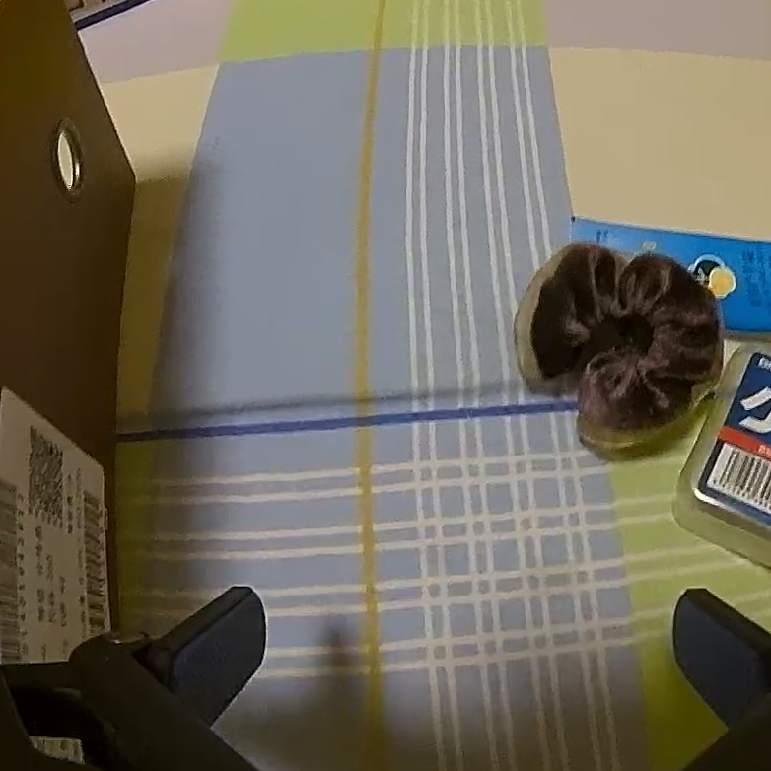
**Could the gripper sweep through the whole right half of the photo and hit the dark scrunchie?**
Yes

**After spinning the image a full circle, would the dark scrunchie lie right or left of centre?**
Right

